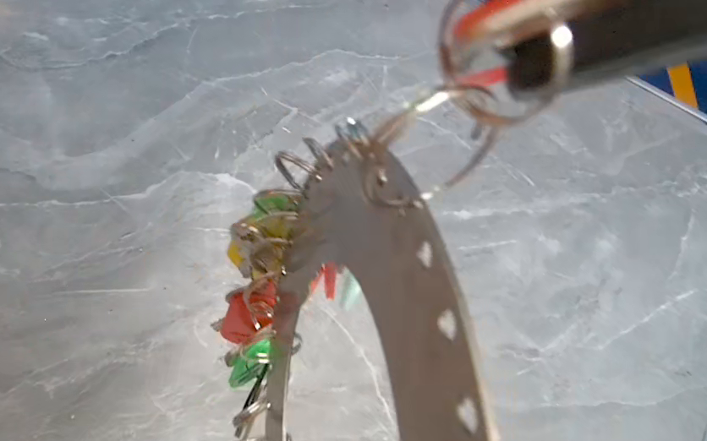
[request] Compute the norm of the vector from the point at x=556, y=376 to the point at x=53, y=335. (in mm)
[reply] 344 mm
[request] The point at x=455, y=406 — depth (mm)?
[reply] 87 mm
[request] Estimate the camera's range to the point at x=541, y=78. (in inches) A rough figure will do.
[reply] 3 in
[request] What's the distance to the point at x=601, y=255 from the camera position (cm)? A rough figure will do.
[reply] 51 cm
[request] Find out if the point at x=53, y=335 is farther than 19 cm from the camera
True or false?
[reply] true
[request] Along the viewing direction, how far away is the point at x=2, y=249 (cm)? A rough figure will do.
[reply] 37 cm
